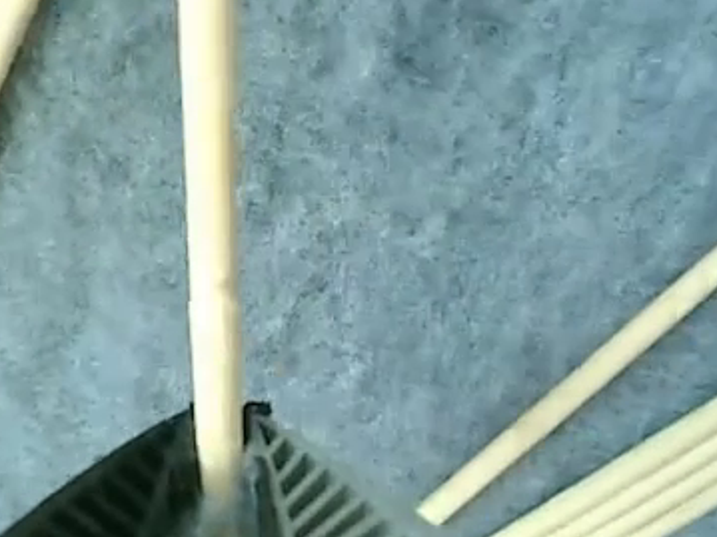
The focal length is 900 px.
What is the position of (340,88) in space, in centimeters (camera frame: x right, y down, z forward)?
(-0.3, -3.0, 15.0)

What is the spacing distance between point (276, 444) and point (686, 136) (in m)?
0.089

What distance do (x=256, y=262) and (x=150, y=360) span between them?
29 millimetres

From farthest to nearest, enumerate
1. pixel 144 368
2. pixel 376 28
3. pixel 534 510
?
pixel 534 510 → pixel 144 368 → pixel 376 28

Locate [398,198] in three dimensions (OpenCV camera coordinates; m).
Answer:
(0.007, -0.012, 0.159)

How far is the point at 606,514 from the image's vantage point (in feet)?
0.620

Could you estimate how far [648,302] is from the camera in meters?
0.173

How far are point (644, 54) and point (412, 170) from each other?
0.133 feet

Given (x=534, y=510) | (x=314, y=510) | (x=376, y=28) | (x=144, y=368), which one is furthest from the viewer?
(x=534, y=510)

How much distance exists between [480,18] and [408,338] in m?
0.059

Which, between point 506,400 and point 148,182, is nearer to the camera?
point 148,182

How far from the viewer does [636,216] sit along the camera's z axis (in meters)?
0.165

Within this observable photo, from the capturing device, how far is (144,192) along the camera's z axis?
0.156 meters

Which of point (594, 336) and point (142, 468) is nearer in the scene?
point (142, 468)

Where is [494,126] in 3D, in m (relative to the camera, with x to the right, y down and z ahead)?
(0.022, -0.024, 0.155)

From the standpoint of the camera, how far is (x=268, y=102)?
5.94 inches

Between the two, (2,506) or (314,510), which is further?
(2,506)

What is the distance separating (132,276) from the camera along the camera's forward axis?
162mm

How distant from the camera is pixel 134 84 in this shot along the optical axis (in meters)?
0.147

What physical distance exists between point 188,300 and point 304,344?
24 millimetres

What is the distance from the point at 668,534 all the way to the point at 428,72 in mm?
112

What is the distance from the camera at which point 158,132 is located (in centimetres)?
15.1

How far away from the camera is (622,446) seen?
0.614 feet
